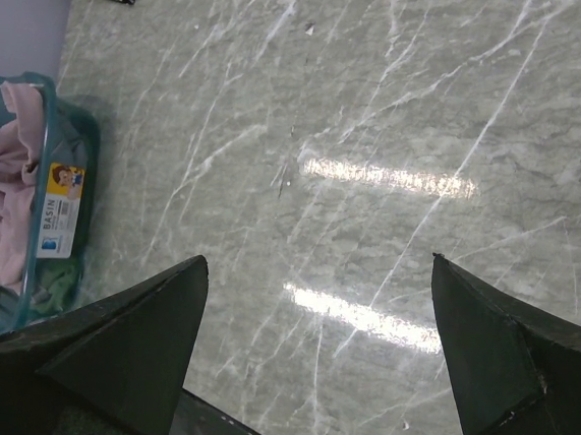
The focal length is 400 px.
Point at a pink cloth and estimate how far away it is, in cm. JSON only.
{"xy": [19, 136], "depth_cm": 48.7}
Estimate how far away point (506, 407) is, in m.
0.084
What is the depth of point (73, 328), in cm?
8.1
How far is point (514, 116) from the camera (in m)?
0.308
